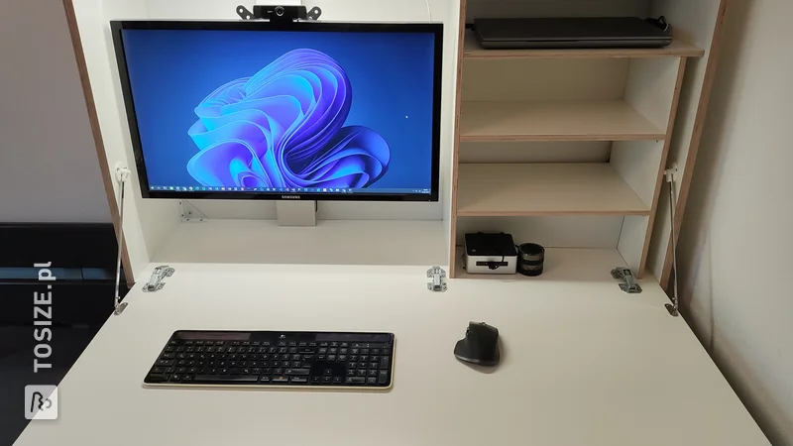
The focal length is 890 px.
What's the z-distance of the black wireless keyboard from the camera? ~5.3 feet
Please, the length of the laptop on shelf? ~1.2 feet
What's the span of the webcam along its longest direction? ~0.3 feet
How long is the keyboard key near column 225, row 379? ~0.4 feet
how long the computer monitor in real life ~2.1 feet
